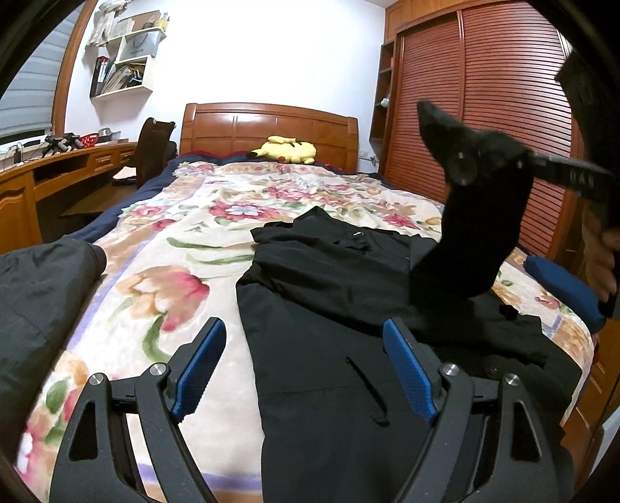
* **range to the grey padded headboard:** Not in view
* **pixel of the wooden headboard:** x=267, y=128
* **point-to-point distance pixel x=334, y=96–the black jacket at pixel x=322, y=310:** 1797mm
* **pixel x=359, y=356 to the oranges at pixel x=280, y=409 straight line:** Not in the image
* **sensor-to-pixel x=215, y=82 distance:** 1248mm
